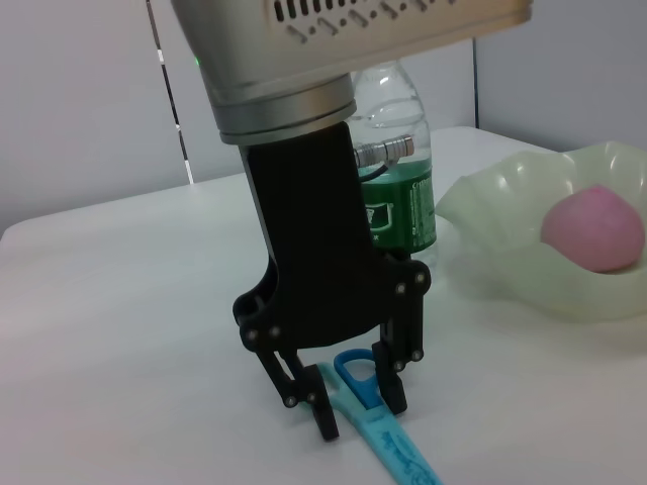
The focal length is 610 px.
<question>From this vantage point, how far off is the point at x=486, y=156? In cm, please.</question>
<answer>Roughly 71.1 centimeters</answer>
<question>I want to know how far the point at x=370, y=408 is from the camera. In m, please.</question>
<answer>Roughly 0.307 meters</answer>
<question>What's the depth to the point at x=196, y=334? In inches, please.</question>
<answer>Roughly 16.3 inches</answer>
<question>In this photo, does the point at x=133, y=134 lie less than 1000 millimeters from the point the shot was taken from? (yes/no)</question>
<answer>Yes</answer>
